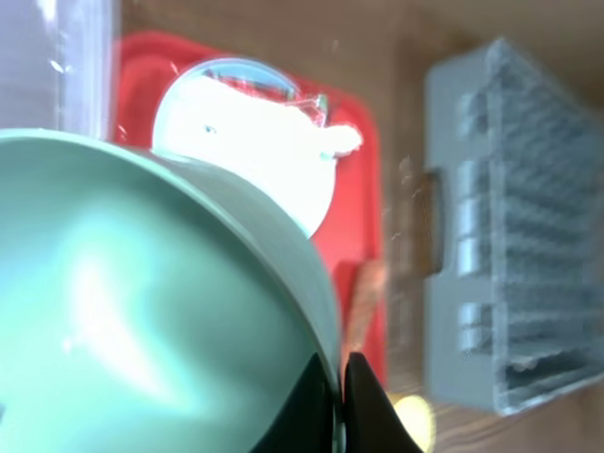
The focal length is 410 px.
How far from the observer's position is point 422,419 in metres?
0.41

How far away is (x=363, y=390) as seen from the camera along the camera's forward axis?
7.2 centimetres

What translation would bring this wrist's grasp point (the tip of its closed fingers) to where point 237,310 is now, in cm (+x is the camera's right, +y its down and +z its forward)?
(-3.0, -0.5, 4.8)

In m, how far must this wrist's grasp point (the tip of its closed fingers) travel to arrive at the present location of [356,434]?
0.04

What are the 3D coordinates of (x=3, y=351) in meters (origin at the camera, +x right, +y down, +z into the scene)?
(-0.084, 0.035, 0.123)

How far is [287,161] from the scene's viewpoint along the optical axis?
42.5cm

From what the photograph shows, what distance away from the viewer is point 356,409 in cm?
6.6

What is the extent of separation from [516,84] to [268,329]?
60.3 centimetres

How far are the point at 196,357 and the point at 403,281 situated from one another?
41.1 centimetres

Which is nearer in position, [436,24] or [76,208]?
[76,208]

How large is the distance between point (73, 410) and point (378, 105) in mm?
477

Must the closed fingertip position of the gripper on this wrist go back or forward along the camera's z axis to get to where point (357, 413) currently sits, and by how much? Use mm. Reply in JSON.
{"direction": "back", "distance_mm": 30}

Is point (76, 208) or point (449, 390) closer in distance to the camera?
point (76, 208)

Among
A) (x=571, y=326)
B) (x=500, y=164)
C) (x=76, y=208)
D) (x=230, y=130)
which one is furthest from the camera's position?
(x=571, y=326)

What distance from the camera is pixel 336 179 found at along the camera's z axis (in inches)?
18.37

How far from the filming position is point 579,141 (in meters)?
0.70

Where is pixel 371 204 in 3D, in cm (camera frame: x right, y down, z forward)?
(8.6, -2.7, 49.3)

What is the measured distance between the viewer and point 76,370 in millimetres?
137

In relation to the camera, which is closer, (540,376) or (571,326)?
(540,376)

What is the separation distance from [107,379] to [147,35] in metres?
0.29

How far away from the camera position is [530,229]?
58.9cm

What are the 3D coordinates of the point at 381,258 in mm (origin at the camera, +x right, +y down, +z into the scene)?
(101, 40, 503)

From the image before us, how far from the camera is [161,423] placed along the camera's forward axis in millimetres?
144

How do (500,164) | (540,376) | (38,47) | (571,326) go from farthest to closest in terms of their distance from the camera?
(571,326) → (540,376) → (500,164) → (38,47)

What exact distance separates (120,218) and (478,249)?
475 mm

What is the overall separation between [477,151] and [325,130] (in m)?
0.22

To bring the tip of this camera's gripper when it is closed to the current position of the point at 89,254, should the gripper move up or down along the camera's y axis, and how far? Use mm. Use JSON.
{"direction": "up", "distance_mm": 25}
